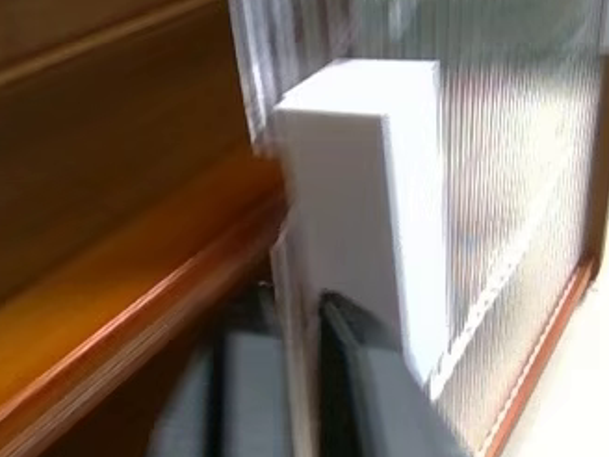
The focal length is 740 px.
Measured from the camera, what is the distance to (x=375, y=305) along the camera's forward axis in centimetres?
11.1

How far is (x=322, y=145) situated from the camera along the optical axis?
0.103 meters

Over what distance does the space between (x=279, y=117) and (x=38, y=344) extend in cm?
4.7

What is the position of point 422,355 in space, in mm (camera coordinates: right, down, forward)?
(19, 21, 119)

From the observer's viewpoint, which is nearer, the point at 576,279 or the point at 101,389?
the point at 101,389

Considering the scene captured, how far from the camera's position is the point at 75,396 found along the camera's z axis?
0.098 meters

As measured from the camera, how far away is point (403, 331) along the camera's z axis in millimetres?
111

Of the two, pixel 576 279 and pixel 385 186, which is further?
pixel 576 279

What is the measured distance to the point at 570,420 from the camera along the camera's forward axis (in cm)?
33.0

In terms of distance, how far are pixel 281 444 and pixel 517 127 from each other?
0.161 metres

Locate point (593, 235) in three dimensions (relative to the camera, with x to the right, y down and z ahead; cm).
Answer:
(14.7, 0.4, 38.7)

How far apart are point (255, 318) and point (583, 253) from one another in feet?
1.055

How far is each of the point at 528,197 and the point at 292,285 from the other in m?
0.165

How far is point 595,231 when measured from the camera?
38.6cm

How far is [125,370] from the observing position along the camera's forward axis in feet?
0.333

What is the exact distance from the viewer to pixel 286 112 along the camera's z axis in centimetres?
10.3

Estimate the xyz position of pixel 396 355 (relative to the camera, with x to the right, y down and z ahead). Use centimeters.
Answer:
(1.2, 1.6, 9.5)

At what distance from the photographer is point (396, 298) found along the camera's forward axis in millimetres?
110
